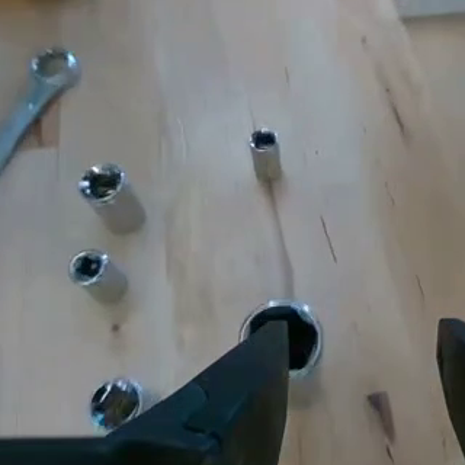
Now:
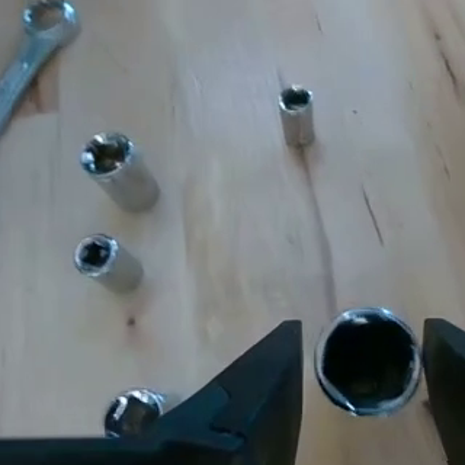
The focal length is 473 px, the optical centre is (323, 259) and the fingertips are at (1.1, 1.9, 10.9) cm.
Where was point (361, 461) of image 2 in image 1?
[311, 444]
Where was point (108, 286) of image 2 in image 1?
[95, 297]
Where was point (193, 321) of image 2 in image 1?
[171, 328]
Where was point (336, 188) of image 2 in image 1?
[298, 216]
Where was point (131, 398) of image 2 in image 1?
[114, 387]
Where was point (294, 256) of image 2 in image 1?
[260, 274]
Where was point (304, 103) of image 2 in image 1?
[271, 144]
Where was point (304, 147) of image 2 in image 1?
[272, 181]
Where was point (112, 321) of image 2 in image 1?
[98, 327]
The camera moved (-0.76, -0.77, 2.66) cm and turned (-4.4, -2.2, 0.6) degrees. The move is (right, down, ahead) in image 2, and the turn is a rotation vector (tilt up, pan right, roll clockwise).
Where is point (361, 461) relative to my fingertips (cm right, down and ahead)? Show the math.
Match in image 1: (311, 444)
Lens distortion: small
Without the rotation = (311, 444) rotated by (4.4, 2.2, -0.6) degrees = (331, 403)
Disparity in y = 403 - 461 = -58 px
Pixels from centre = 403 - 259 = 144 px
Depth = (focal length · move down - pixels from centre · move ahead) / disparity = (473 · (-0.77) - 144 · 2.66) / (-58) = (-364.21 - 383.04) / (-58) = -747.25 / (-58) = 12.9 cm
Right of the camera = (x - centre x) · depth / focal length = (361 - 323) · 12.9 / 473 = 1.0 cm
Down from the camera = (y - centre y) · depth / focal length = (461 - 259) · 12.9 / 473 = 5.5 cm
Offset = (right, down, depth) - fingertips = (1.0, 5.5, 12.9) - (1.1, 1.9, 10.9) = (-0.1, 3.6, 2.0) cm
If I closed now, would that point be between the fingertips? no
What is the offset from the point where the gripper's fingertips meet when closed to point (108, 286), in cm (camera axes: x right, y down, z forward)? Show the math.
Match in image 1: (95, 297)
Lens distortion: small
Without the rotation = (95, 297) rotated by (4.4, 2.2, -0.6) degrees = (118, 262)
Disparity in y = 262 - 286 = -24 px
Pixels from centre = 262 - 259 = 3 px
Depth = (focal length · move down - pixels from centre · move ahead) / disparity = (473 · (-0.77) - 3 · 2.66) / (-24) = (-364.21 - 7.98) / (-24) = -372.19 / (-24) = 15.5 cm
Right of the camera = (x - centre x) · depth / focal length = (108 - 323) · 15.5 / 473 = -7.0 cm
Down from the camera = (y - centre y) · depth / focal length = (286 - 259) · 15.5 / 473 = 0.9 cm
Offset = (right, down, depth) - fingertips = (-7.0, 0.9, 15.5) - (1.1, 1.9, 10.9) = (-8.1, -1.0, 4.6) cm
If I closed now, would that point be between the fingertips? no
